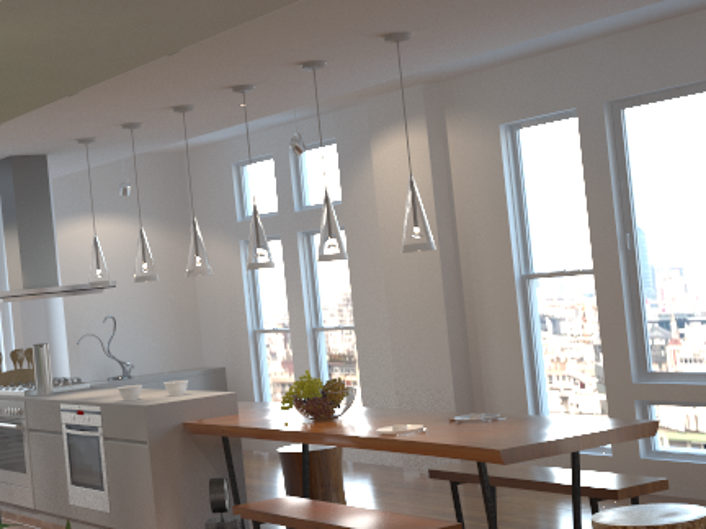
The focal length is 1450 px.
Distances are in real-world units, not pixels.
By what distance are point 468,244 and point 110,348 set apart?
4.21m

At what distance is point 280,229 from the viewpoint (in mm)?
11919

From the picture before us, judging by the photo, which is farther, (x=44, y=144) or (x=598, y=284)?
(x=44, y=144)

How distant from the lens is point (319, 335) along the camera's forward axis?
38.4 ft

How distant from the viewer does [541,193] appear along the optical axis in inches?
369

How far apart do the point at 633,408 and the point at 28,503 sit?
4.14 meters

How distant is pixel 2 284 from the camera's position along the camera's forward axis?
12.8 metres

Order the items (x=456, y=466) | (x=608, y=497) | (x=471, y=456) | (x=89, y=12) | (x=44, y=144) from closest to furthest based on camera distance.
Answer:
(x=89, y=12), (x=471, y=456), (x=608, y=497), (x=456, y=466), (x=44, y=144)

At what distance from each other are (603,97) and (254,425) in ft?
9.46

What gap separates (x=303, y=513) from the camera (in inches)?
264

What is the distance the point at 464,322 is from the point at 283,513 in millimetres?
3474

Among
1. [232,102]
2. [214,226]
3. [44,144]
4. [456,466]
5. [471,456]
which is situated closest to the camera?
[471,456]

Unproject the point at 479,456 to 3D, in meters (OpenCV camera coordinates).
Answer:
(0.52, 0.79, 6.02)

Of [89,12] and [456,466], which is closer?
[89,12]

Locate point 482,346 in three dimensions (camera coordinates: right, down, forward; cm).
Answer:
(87, 56, 982)

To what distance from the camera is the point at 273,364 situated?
12.3 metres

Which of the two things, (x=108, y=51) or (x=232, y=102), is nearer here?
(x=108, y=51)

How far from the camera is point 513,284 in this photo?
31.2ft

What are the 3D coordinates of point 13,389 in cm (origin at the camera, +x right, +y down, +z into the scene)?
(-240, 88, 1018)

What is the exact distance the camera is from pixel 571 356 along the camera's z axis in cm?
921

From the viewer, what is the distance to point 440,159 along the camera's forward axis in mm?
9979

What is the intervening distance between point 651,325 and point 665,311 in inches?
6.0

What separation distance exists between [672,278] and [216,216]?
5.37 m
